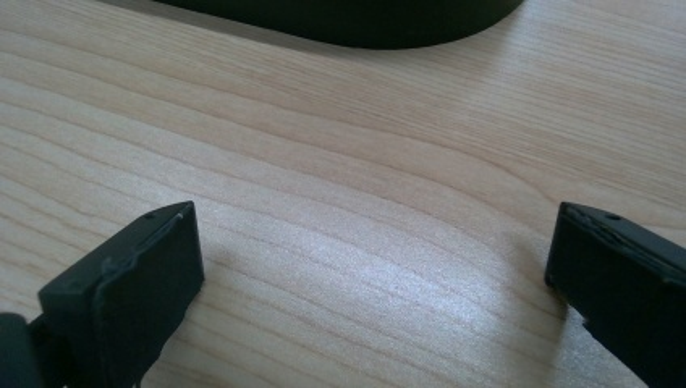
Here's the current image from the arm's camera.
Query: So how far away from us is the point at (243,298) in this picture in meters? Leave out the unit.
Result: 0.094
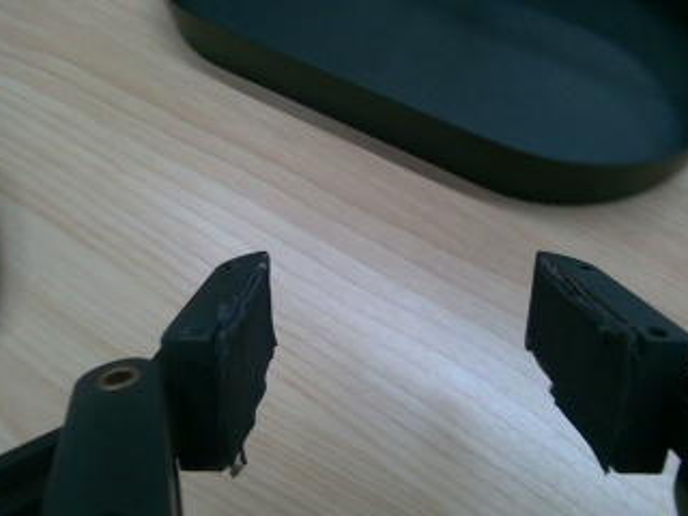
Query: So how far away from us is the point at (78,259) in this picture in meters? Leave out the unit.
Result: 0.201
